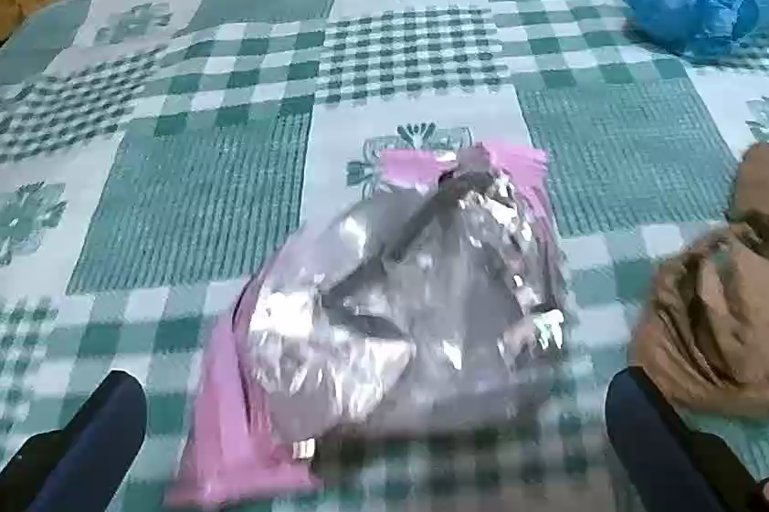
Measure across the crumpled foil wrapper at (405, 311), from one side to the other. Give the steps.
Actual span ≈ 5.9 cm
Opposite edges: (358, 202), (457, 430)
Span in the image = √((457 - 358)² + (430 - 202)²) = 249 px
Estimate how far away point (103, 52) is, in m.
0.273
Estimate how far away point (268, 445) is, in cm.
11.1
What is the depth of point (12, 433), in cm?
13.4
